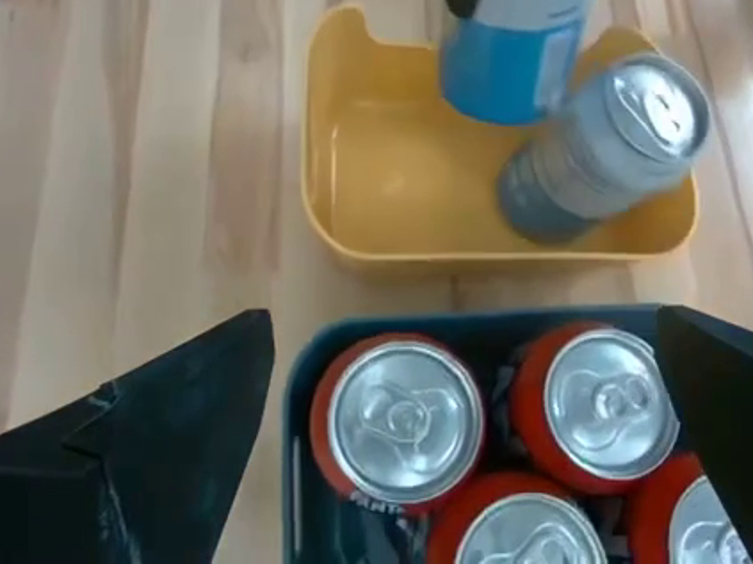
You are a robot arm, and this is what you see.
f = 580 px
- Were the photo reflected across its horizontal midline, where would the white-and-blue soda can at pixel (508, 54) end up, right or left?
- right
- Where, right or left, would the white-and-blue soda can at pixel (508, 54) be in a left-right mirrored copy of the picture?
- left
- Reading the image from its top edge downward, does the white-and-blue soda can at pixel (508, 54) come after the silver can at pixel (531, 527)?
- no
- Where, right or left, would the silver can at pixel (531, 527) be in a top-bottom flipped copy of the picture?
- right
